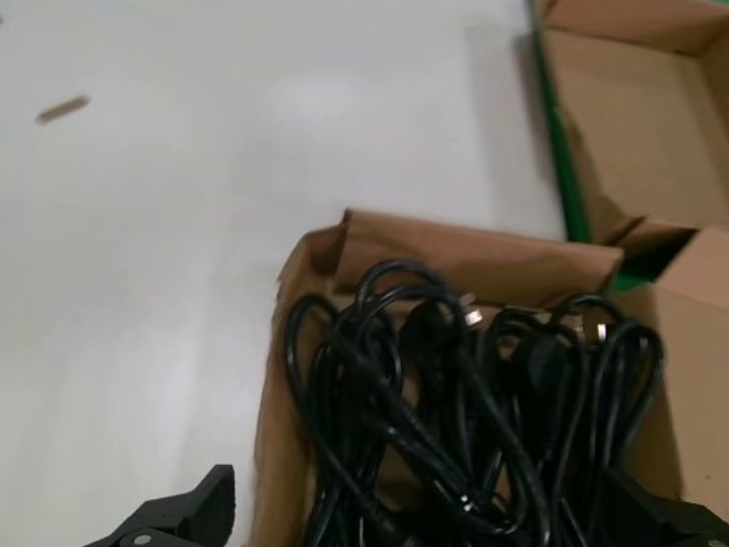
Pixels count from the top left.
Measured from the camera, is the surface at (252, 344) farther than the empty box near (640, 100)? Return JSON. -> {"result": false}
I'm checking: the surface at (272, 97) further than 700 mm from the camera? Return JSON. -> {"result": false}
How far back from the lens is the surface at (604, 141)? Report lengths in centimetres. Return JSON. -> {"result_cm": 42.4}
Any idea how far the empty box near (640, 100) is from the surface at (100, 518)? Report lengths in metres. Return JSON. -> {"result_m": 0.507}
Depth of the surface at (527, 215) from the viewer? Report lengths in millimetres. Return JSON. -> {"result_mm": 383}
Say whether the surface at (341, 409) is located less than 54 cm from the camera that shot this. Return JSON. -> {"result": true}
